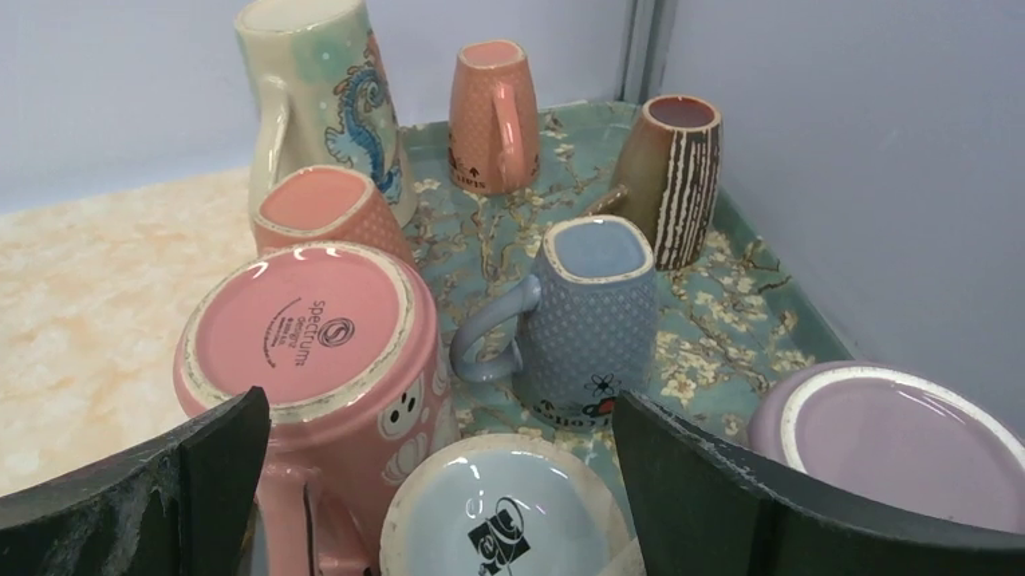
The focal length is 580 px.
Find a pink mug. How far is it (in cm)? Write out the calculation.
Pixel: (324, 206)
Edge pixels: (260, 206), (394, 217)
Apparent size = √((394 − 260)² + (217 − 206)²) = 134 px
Real size ≈ 6.1 cm
Depth = focal length × real size / apparent size = 580 × 6.1 / 134 = 26.4 cm
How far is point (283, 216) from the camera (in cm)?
25.6
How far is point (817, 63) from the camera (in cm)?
33.7
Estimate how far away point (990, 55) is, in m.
0.250
